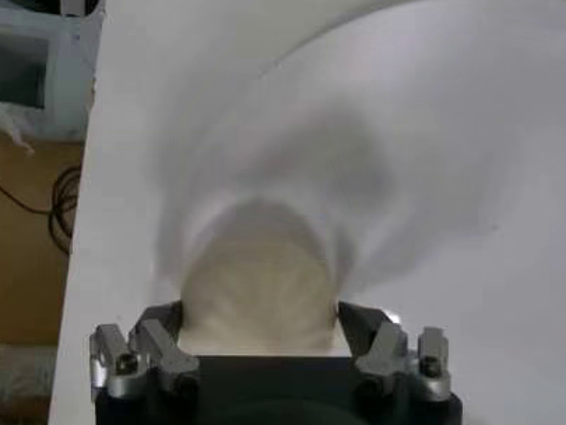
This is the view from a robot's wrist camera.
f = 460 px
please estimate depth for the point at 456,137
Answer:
The camera is 23.7cm from the point at 456,137.
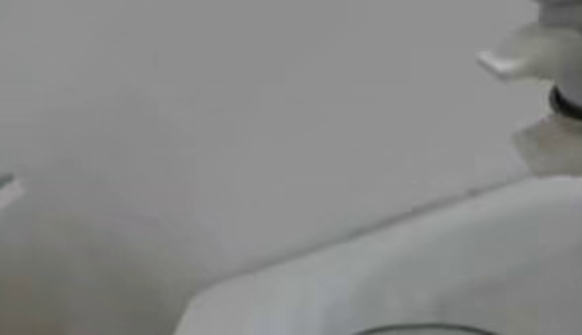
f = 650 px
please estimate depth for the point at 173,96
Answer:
The camera is 73.3cm from the point at 173,96.
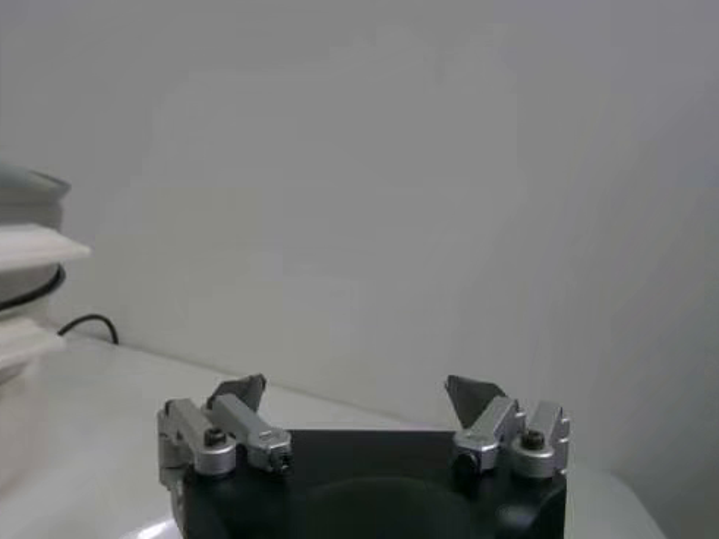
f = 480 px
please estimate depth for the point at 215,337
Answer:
The camera is 59.8cm from the point at 215,337.
